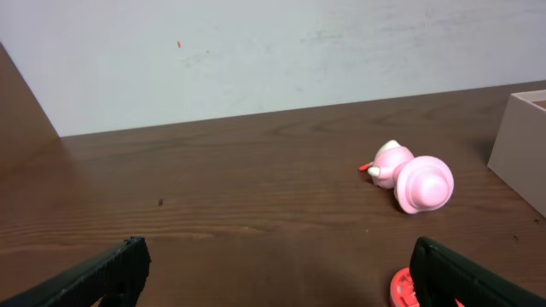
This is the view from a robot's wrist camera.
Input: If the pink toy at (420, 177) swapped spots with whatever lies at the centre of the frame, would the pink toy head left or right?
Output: left
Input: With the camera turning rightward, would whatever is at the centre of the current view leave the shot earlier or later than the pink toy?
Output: earlier
